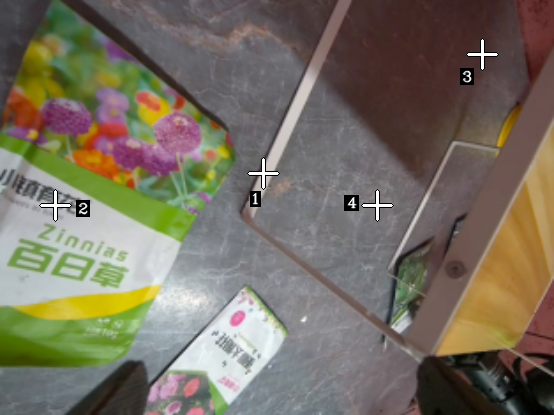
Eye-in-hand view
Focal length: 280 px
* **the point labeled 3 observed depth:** 37.8 cm.
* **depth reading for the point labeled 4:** 35.0 cm.
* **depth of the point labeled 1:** 23.2 cm.
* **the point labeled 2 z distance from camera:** 15.2 cm.
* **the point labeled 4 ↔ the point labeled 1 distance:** 18.2 cm.
